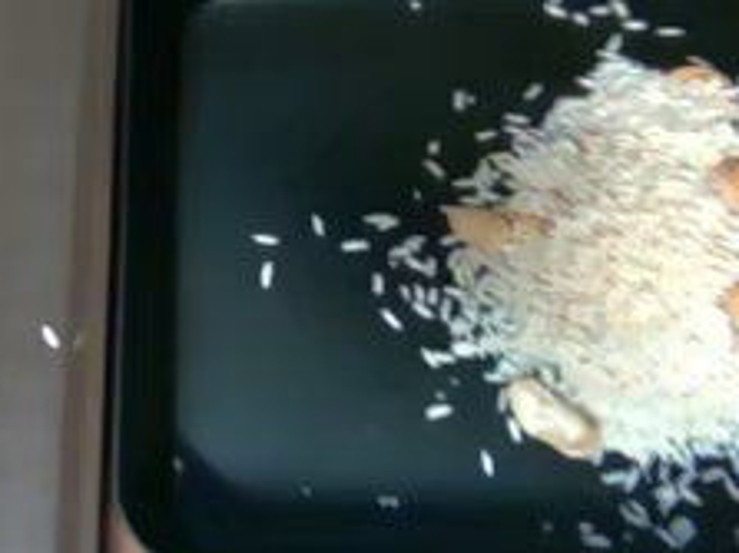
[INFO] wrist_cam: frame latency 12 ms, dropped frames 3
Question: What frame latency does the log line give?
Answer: 12 ms

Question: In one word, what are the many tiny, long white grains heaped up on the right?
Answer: Rice

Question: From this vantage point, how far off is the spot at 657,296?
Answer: ~12.4 inches

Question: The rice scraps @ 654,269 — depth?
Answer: ~12.5 inches

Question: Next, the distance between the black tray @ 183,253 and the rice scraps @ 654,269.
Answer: ~5.2 inches

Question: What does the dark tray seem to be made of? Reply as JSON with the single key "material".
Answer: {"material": "plastic"}

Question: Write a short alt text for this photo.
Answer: Pile of rice on a black tray

